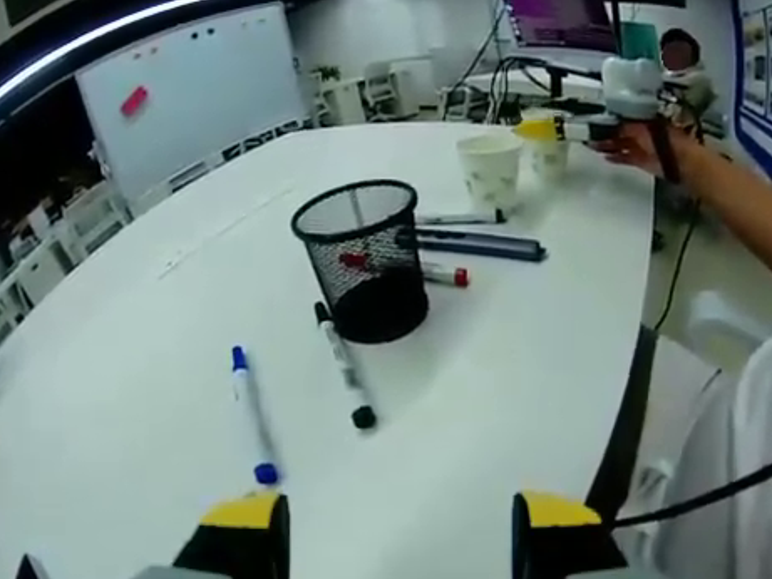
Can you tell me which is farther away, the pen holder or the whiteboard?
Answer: whiteboard
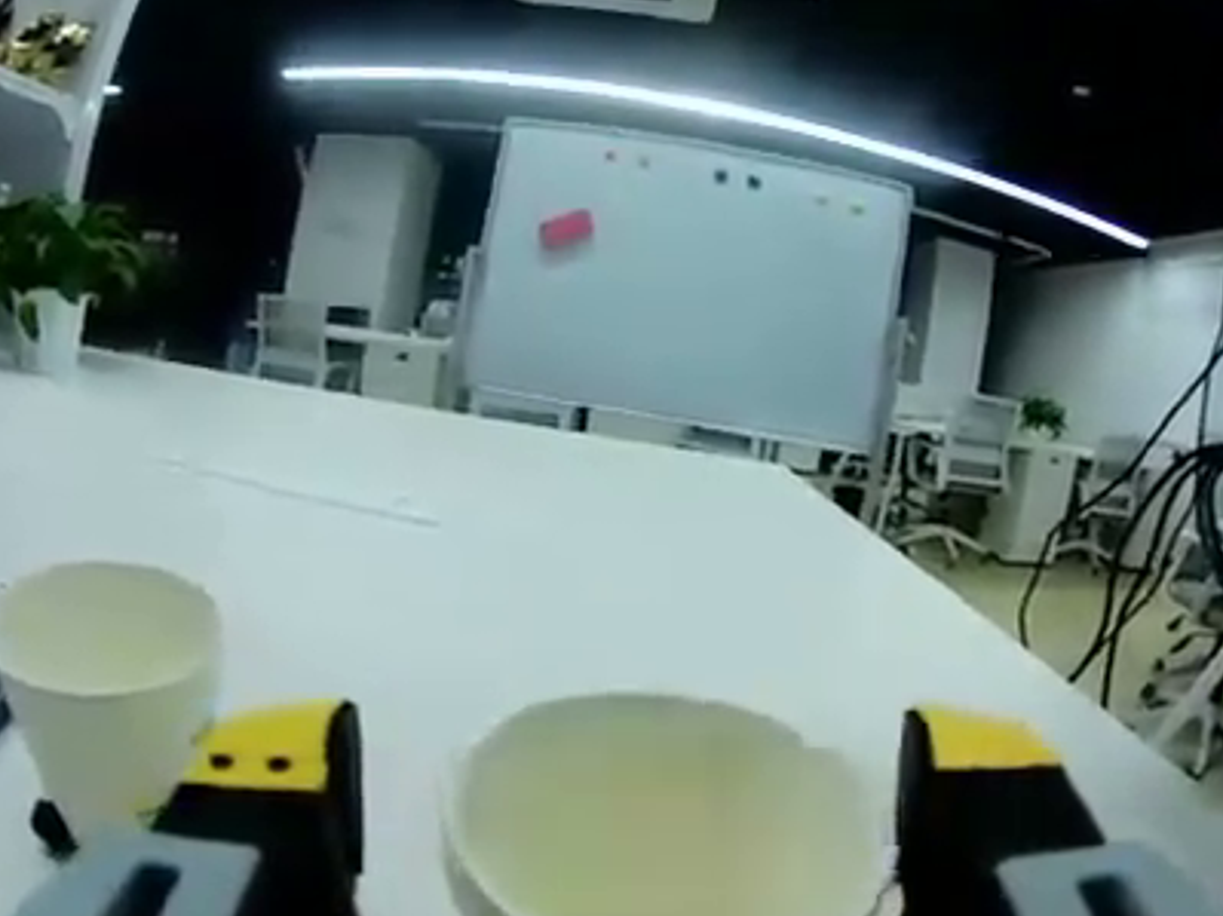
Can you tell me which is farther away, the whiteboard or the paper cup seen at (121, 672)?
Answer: whiteboard
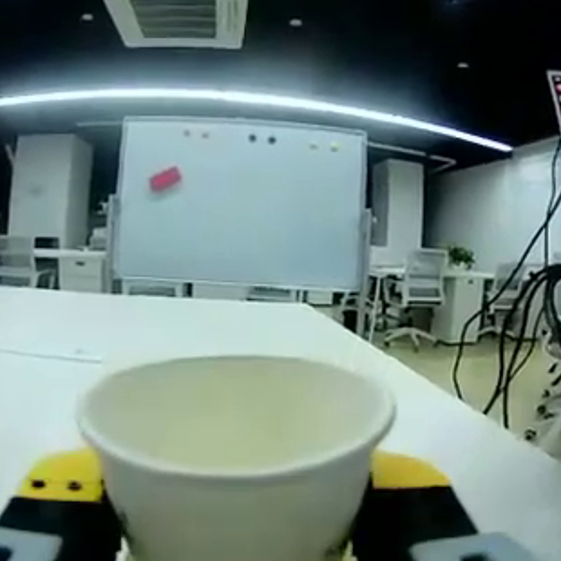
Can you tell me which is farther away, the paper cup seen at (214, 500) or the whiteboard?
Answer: whiteboard
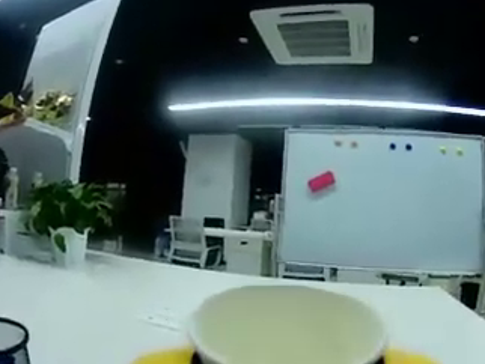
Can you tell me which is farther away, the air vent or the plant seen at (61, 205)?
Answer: air vent
